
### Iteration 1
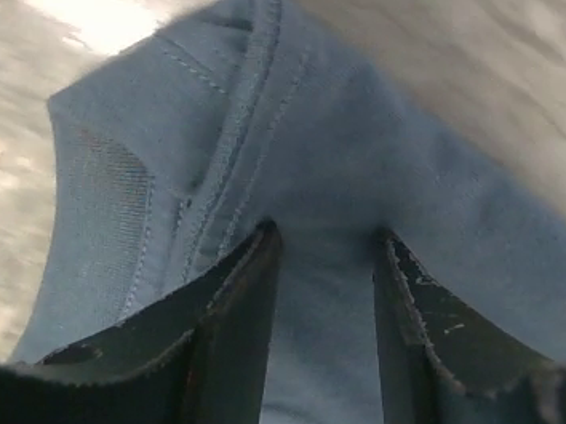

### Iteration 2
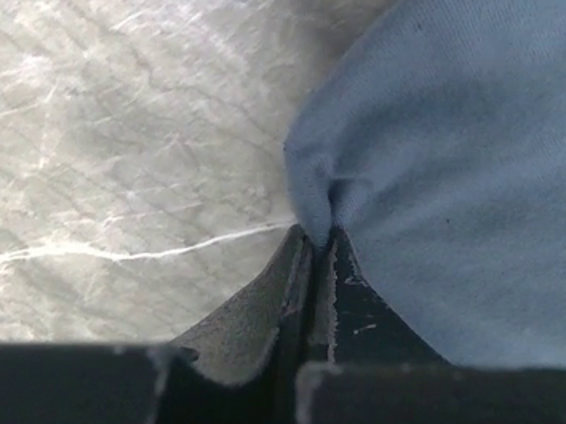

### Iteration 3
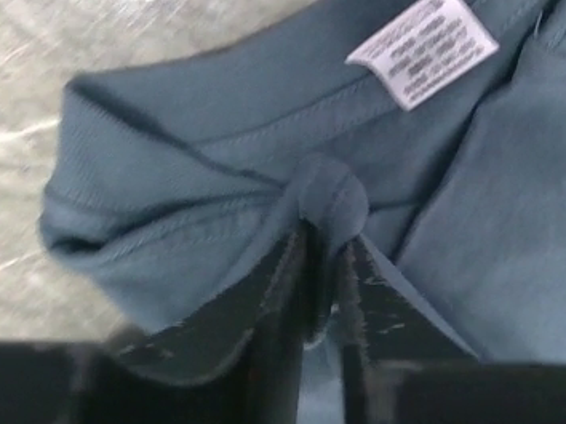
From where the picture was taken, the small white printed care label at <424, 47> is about 14.1 cm away.
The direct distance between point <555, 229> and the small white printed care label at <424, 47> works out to 7.3 cm.
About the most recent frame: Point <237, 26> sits 14.5 cm from the camera.
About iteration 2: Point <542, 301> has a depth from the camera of 15.6 cm.
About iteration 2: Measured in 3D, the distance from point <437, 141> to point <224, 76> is 4.8 cm.
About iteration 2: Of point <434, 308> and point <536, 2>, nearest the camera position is point <536, 2>.
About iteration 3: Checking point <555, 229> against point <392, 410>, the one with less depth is point <392, 410>.
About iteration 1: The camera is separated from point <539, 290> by 15.6 cm.
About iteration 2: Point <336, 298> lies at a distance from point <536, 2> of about 6.9 cm.
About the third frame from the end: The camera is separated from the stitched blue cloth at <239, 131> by 14.1 cm.
